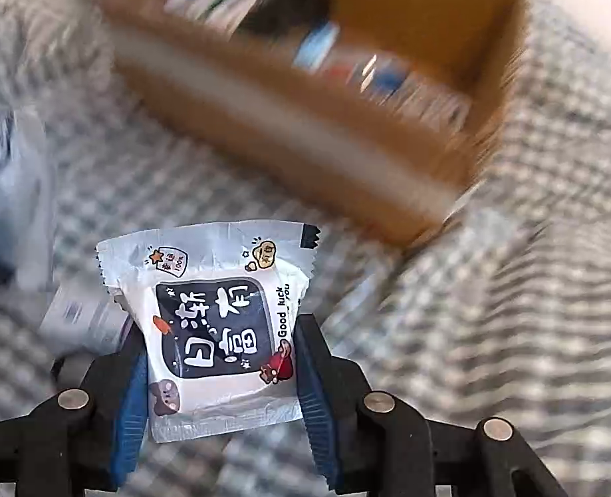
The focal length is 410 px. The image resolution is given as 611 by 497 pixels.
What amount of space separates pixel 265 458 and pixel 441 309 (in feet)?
0.465

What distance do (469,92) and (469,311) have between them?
0.746 feet

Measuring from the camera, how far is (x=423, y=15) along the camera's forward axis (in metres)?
0.337

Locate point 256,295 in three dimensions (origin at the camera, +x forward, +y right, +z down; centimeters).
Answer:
(10.1, -1.2, 1.2)

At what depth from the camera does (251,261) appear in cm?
10.7

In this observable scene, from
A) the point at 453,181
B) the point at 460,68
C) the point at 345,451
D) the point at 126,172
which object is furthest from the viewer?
the point at 460,68

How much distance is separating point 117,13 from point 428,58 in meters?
0.302

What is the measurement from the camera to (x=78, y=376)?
0.188 m

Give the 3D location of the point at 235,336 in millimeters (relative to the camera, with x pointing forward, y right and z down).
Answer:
(96, -16, 21)

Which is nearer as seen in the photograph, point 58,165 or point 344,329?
point 344,329

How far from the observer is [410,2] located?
331 mm

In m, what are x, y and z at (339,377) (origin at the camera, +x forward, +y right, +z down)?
(0.090, 0.008, 0.029)

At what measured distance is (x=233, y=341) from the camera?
3.77 inches

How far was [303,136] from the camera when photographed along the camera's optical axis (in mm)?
225

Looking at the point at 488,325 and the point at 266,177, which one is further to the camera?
the point at 266,177

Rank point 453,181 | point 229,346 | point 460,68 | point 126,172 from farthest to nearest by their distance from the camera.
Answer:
point 460,68 > point 126,172 > point 453,181 > point 229,346

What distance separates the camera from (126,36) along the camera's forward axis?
22.2 cm

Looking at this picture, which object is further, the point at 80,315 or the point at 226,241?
the point at 80,315

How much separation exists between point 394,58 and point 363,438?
15.16 inches

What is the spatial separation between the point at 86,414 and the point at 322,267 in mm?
210

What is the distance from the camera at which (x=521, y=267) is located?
276 millimetres

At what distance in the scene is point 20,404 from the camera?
0.174 metres

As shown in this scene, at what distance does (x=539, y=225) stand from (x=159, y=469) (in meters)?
0.336
